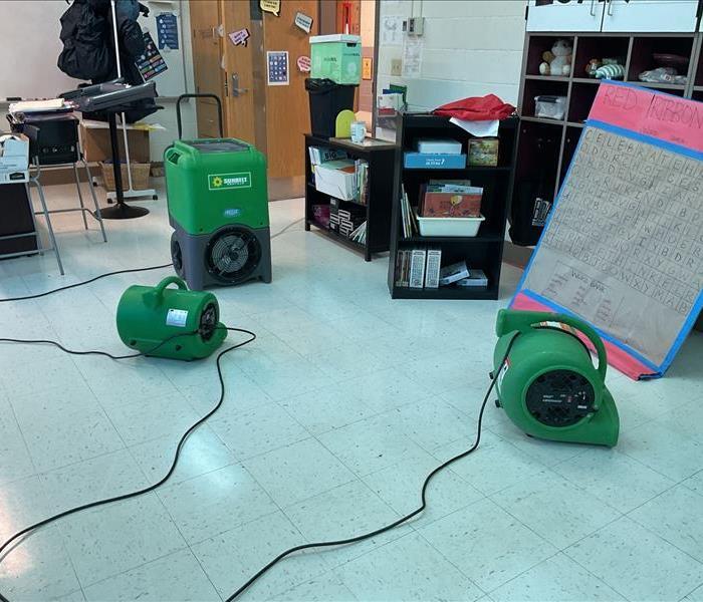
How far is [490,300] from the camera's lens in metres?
3.85

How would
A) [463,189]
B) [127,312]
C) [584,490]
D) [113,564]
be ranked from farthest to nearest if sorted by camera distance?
[463,189] > [127,312] > [584,490] > [113,564]

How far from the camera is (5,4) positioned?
566cm

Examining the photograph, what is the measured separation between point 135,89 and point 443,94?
2245mm

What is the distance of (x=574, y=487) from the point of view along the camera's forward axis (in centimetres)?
220

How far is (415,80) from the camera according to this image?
16.1ft

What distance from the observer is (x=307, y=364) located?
2.99 m

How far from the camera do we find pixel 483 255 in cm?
398

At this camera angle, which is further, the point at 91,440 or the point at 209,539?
the point at 91,440

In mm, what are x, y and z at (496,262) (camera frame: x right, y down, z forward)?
(856, -228, 3838)

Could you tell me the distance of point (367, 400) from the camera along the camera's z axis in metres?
2.69

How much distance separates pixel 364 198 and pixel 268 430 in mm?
2325

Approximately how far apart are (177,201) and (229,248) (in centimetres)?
40

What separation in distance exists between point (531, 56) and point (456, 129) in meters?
0.76

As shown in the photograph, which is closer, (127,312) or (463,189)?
(127,312)

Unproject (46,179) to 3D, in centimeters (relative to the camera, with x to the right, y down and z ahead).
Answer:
(-296, -118, 631)

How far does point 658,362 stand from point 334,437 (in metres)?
1.57

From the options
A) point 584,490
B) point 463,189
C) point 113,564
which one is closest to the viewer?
point 113,564

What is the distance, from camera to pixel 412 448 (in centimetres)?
238

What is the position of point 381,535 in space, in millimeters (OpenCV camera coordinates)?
(89, 708, 1966)

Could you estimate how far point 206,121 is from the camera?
6.75 meters

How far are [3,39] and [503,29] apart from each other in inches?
172
